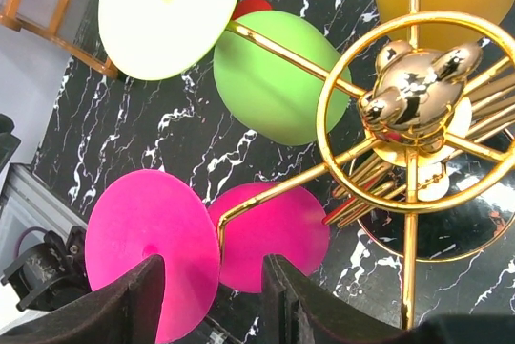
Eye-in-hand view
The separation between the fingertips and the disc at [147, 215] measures 38 mm.
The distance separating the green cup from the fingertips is 118 mm.
